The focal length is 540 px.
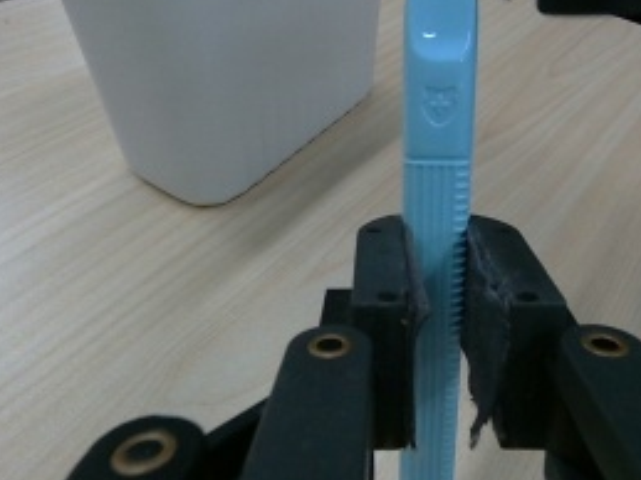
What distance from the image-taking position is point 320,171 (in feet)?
0.912

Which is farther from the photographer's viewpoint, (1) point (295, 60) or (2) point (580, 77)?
(2) point (580, 77)

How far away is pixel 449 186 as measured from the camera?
3.16 inches

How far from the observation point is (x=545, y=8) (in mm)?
83

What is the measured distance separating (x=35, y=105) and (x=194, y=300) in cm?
17.5

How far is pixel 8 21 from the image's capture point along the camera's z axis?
1.272 feet

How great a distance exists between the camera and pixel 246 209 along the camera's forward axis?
260 mm

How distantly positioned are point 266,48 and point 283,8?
0.017 m

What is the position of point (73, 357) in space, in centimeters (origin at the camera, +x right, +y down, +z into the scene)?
(-8.9, 4.3, 20.9)

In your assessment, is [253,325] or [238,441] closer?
[238,441]

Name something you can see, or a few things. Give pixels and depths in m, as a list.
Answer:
- blue toothbrush (436, 122): 0.076 m

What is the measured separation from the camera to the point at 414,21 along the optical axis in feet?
0.243

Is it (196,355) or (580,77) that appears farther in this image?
(580,77)

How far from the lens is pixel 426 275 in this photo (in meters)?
0.089

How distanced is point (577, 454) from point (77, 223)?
23.9cm

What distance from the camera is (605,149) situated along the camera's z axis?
289mm

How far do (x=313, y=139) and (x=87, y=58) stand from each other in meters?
0.114

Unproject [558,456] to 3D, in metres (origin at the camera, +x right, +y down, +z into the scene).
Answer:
(0.032, 0.029, 0.069)
